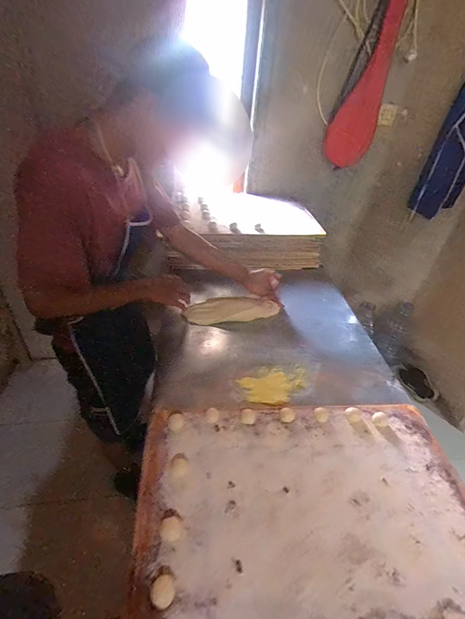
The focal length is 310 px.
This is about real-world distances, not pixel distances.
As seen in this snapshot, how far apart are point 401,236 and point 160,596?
2.00 m

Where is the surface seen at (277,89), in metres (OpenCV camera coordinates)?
(0.205, -1.000, 1.401)

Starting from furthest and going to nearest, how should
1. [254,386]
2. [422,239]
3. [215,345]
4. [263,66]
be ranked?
[422,239] > [263,66] > [215,345] > [254,386]

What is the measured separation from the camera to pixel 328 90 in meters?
1.39

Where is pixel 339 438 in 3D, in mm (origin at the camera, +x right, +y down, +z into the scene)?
(226, 273, 653)

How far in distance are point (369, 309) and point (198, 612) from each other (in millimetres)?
1910

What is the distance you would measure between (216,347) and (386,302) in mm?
1564

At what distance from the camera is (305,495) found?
56.3 centimetres

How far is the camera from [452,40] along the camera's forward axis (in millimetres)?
1266

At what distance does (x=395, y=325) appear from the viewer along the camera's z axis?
2016 mm

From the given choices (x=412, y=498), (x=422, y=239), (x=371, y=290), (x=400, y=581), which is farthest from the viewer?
(x=371, y=290)

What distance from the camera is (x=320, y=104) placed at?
1431mm

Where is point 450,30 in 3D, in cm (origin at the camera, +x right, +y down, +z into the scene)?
(87.8, -112.4, 124.2)

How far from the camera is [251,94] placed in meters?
1.45

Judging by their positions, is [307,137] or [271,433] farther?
[307,137]

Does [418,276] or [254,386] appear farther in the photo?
[418,276]

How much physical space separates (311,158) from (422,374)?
144.7 centimetres

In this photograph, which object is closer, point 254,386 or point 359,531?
point 359,531

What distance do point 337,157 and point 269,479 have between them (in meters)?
1.60

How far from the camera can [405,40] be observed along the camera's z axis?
1.25 metres

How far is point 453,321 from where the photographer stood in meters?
1.80

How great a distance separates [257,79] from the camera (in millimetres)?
1395

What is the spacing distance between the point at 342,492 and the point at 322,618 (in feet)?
0.60
